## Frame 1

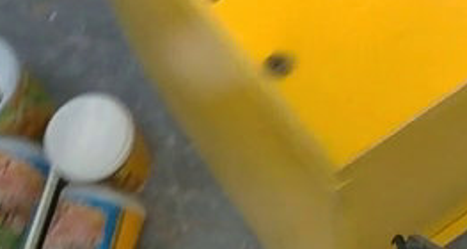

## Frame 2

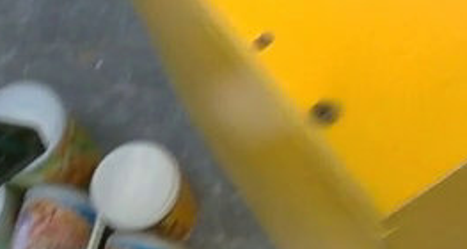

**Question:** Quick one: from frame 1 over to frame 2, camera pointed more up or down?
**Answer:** up

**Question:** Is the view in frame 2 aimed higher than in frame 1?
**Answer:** yes

